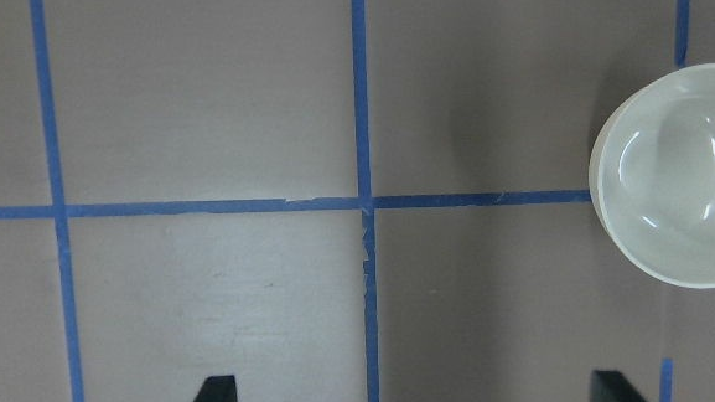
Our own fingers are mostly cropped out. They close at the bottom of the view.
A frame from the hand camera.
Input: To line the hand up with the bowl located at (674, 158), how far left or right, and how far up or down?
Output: 22.5 centimeters to the right, 4.1 centimeters up
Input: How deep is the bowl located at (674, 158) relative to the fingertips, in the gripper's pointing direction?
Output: 29.4 centimeters
